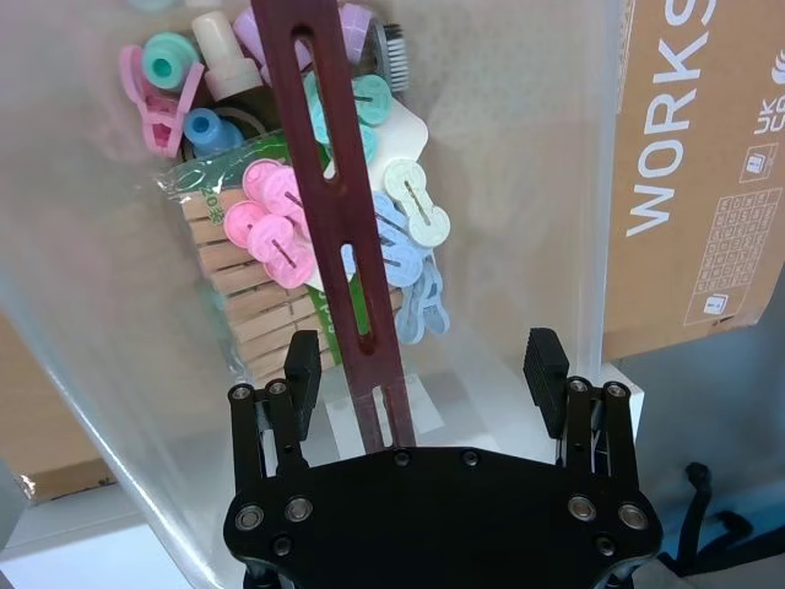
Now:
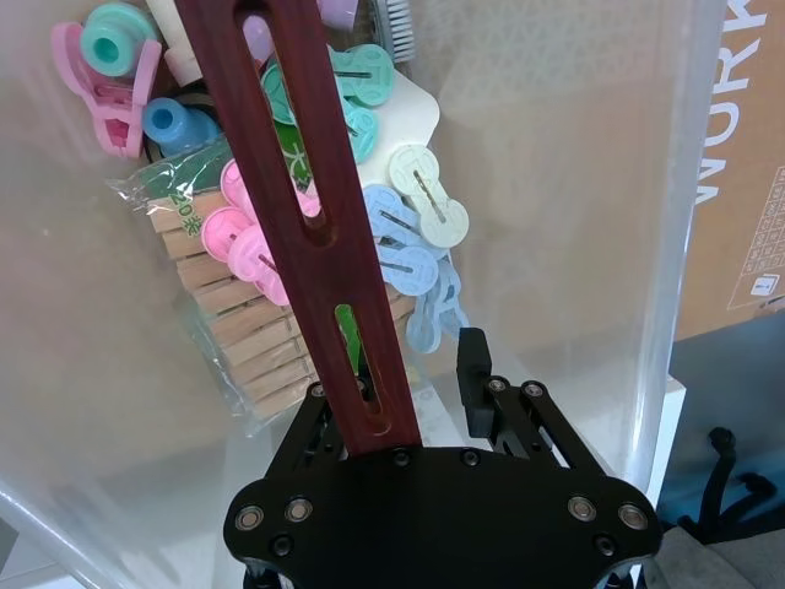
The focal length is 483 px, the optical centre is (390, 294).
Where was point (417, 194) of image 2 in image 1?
[407, 200]
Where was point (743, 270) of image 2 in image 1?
[696, 289]
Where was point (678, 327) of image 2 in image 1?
[639, 339]
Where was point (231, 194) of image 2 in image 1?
[251, 191]
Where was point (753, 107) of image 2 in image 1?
[695, 145]
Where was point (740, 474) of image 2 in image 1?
[717, 511]
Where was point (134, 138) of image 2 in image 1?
[174, 140]
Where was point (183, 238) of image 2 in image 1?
[208, 226]
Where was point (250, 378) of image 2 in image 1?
[255, 356]
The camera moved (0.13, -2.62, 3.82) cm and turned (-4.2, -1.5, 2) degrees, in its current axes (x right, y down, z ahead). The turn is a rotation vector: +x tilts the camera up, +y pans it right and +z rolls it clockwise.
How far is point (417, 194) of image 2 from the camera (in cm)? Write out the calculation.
Match in image 1: (407, 200)
Lens distortion: small
With the camera's turn undone = (407, 200) rotated by (4.2, 1.5, -2) degrees = (416, 162)
Parallax in y = 162 - 194 = -32 px
Pixels from centre = 162 - 294 = -132 px
Depth = (focal length * move down - pixels from centre * move ahead) / parallax = (483 * (-2.62) - (-132) * 3.82) / (-32) = (-1265.46 - (-504.24)) / (-32) = -761.22 / (-32) = 23.8 cm
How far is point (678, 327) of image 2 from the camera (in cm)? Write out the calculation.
Match in image 1: (639, 339)
Lens distortion: small
With the camera's turn undone = (639, 339) rotated by (4.2, 1.5, -2) degrees = (655, 295)
Parallax in y = 295 - 327 = -32 px
Pixels from centre = 295 - 294 = 1 px
Depth = (focal length * move down - pixels from centre * move ahead) / parallax = (483 * (-2.62) - 1 * 3.82) / (-32) = (-1265.46 - 3.82) / (-32) = -1269.28 / (-32) = 39.7 cm
